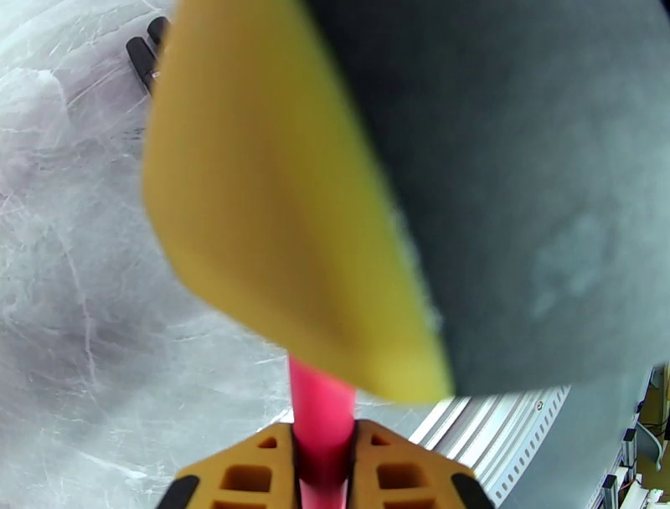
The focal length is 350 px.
Depth to the pink pen @ (321, 410), please. 7.0cm or so.
How far is pixel (77, 131) from where the picture was taken? That's 16.3cm.
Does pixel (152, 270) fall at a range of less than 10cm from the camera? (Y/N) N
